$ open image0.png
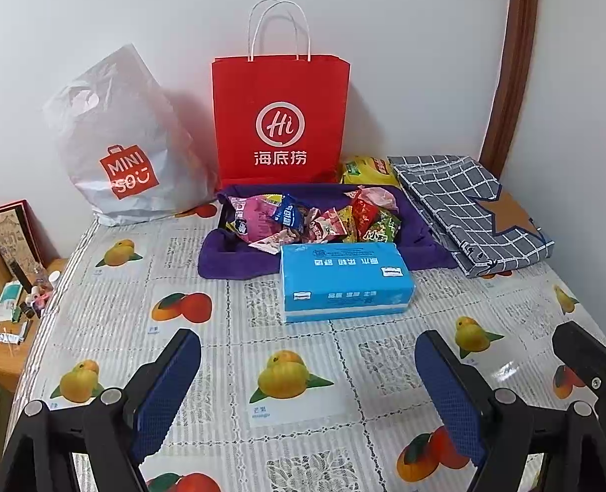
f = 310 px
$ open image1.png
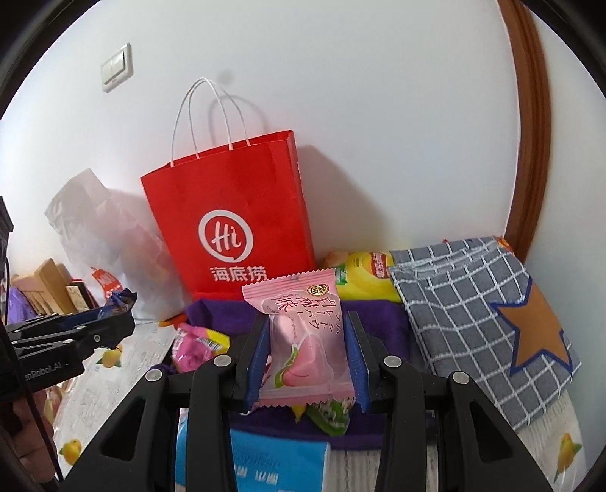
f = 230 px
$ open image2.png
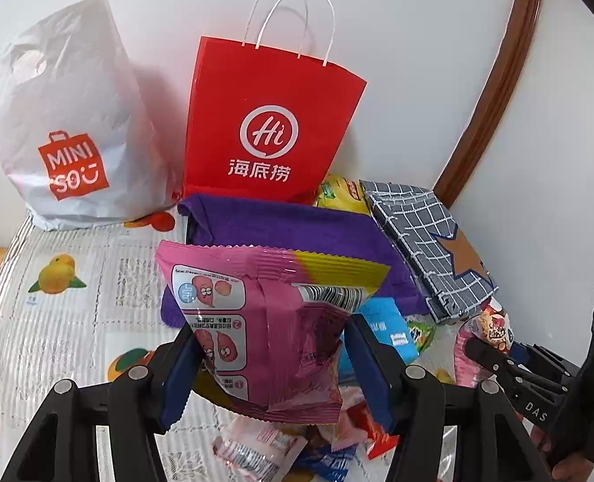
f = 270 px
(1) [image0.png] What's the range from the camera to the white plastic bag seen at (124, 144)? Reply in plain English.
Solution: Depth: 41.6 cm.
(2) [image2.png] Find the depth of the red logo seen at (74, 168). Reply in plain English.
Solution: The depth is 25.2 cm.
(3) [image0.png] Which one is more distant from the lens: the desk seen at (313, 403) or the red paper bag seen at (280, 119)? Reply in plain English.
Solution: Farther: the red paper bag
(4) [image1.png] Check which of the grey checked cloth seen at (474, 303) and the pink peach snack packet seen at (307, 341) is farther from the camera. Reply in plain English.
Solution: The grey checked cloth is further.
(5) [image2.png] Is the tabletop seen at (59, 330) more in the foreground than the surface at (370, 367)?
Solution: no
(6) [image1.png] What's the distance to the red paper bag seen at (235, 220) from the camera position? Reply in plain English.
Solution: The camera is 29.4 cm from the red paper bag seen at (235, 220).
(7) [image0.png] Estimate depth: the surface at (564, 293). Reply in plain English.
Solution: About 40.0 cm from the camera.
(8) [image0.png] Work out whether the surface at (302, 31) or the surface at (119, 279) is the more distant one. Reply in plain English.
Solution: the surface at (302, 31)
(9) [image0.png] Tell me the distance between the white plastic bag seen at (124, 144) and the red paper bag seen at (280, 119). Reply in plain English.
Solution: Just about 26.8 cm.
